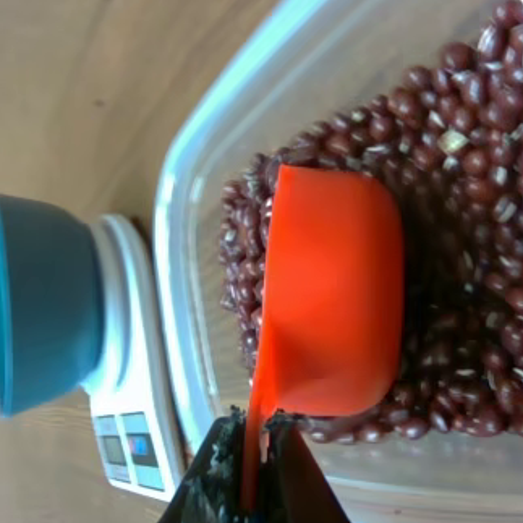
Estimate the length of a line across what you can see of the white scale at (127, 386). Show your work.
Physical size ≈ 20.8 cm
Edge pixels: (99, 219), (144, 494)
Apparent size = √((144 - 99)² + (494 - 219)²) = 279 px
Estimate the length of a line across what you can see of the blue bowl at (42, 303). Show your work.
Physical size ≈ 13.9 cm
Edge pixels: (34, 200), (52, 399)
Apparent size = √((52 - 34)² + (399 - 200)²) = 200 px
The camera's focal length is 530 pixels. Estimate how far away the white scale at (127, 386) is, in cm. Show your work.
Distance from the camera = focal length × physical size / apparent size = 530 × 20.8 / 279 = 39.5 cm
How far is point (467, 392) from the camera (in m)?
0.127
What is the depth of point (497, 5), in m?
0.104
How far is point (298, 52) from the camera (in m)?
0.125
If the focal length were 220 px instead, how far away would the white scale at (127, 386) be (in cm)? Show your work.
Distance from the camera = focal length × physical size / apparent size = 220 × 20.8 / 279 = 16.4 cm
